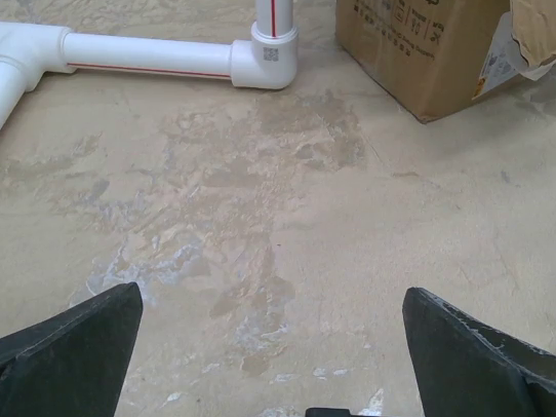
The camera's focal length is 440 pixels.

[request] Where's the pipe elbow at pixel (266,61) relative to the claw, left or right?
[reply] left
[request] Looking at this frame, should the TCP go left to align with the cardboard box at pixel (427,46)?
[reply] no
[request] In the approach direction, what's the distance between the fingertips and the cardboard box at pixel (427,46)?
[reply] approximately 7.8in
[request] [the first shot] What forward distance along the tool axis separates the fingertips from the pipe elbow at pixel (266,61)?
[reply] approximately 8.5in
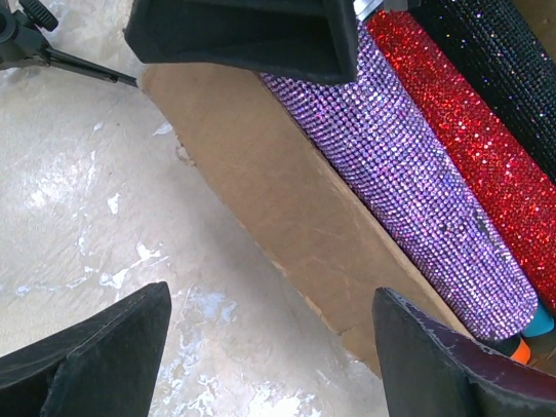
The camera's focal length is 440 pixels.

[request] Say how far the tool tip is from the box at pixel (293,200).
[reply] approximately 2.2in
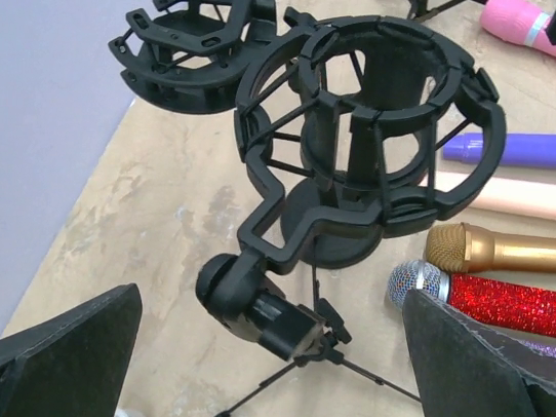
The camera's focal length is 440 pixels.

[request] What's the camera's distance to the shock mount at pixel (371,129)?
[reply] approximately 5.3in
